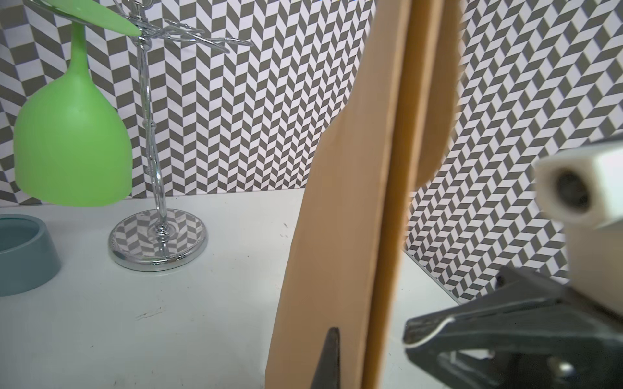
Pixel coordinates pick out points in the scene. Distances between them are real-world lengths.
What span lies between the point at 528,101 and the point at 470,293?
471mm

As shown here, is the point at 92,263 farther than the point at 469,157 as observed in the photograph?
No

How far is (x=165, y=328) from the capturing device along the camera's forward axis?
31.8 centimetres

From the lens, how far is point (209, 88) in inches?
19.02

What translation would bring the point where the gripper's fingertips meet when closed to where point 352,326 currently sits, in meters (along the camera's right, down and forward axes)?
(0.008, -0.015, -0.027)

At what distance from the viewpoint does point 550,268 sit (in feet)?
1.593

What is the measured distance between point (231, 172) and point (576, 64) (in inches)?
31.36

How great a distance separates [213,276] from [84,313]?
164mm

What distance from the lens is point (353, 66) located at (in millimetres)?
642

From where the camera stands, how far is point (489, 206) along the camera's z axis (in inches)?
21.99

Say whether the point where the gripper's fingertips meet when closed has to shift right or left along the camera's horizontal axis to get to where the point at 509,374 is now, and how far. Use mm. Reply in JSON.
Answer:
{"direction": "right", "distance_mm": 100}

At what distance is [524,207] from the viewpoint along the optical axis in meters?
0.506

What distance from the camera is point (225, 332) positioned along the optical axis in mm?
340

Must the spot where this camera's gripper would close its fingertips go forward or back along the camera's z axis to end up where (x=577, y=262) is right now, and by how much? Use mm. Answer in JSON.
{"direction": "forward", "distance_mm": 29}

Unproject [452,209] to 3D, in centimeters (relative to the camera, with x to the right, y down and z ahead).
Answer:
(36.4, 1.2, 62.6)

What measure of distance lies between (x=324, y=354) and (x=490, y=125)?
653 mm

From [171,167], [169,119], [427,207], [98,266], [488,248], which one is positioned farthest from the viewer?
[427,207]

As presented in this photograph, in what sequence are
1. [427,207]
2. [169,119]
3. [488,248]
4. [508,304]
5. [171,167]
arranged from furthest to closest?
[427,207] > [488,248] > [171,167] > [169,119] > [508,304]

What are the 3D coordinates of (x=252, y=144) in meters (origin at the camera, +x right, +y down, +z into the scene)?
(-0.203, -0.159, 0.607)

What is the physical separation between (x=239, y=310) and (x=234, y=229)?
191 mm

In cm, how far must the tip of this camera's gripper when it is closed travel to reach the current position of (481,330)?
8.1

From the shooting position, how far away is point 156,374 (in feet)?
0.908

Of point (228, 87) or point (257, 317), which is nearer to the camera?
point (257, 317)

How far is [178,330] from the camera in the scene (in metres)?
0.321

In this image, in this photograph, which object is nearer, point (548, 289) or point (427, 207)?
point (548, 289)

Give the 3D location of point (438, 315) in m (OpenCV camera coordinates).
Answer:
(0.064, 0.058, 0.123)
